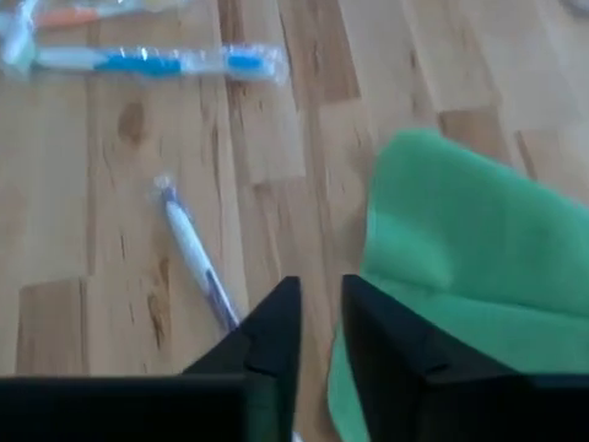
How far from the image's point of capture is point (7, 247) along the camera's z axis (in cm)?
22.8

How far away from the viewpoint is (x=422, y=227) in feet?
0.708

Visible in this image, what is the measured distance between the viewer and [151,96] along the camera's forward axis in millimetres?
261

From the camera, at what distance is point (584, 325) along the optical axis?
182mm

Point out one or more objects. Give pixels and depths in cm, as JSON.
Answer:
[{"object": "single purple-and-white toothbrush", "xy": [190, 255], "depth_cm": 22.2}]

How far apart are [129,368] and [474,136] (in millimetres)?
236

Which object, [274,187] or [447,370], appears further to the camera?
[274,187]

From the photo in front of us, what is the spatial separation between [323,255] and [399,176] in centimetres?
6.3

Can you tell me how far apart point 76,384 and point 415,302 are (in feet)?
0.624

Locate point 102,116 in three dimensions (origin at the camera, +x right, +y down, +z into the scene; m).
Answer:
(-0.126, -0.069, 0.257)

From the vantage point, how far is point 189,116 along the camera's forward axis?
0.254m

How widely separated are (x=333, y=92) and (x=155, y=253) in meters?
0.149

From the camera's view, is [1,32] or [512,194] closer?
[512,194]

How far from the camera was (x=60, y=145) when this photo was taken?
250 mm

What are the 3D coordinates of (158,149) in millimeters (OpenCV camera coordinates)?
(-85, -45, 247)

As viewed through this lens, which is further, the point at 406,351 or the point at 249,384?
the point at 406,351

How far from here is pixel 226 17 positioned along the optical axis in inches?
11.06

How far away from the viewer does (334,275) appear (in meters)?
0.216
